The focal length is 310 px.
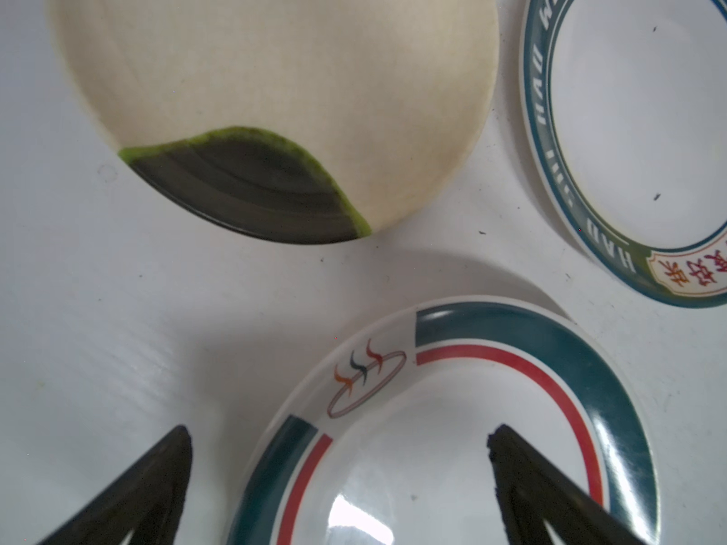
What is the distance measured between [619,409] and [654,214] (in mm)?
92

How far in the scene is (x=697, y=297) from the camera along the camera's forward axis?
0.151 meters

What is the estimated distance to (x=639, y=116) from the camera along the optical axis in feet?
0.530

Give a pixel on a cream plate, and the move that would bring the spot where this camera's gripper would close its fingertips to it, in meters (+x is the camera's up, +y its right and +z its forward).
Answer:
[281,71], offset (0.120, -0.023, 0.017)

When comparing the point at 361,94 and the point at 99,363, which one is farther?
the point at 361,94

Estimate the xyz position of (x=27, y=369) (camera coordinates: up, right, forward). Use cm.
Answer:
(-3.0, -11.0, 9.2)

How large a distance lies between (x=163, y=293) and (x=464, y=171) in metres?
0.127

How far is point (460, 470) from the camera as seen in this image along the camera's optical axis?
0.138m

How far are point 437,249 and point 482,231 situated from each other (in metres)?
0.022

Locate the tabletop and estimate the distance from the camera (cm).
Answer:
(45, 331), 9.3 cm

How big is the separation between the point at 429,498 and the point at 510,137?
5.93 inches

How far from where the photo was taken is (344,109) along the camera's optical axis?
120mm

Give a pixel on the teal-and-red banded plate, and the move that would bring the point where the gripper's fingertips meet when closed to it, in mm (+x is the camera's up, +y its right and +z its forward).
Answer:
(439, 453), offset (-24, 40, 39)

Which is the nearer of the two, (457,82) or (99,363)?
(99,363)

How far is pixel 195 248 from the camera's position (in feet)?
0.346

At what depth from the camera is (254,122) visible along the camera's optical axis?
0.358 ft

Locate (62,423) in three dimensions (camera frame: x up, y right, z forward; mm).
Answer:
(-47, -101, 95)

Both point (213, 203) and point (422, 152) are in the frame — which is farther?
point (422, 152)

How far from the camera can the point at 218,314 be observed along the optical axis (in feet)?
0.355

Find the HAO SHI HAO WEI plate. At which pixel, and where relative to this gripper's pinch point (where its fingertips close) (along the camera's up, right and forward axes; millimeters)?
[655,118], offset (121, 153, 69)

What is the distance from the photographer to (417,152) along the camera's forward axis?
4.77 inches
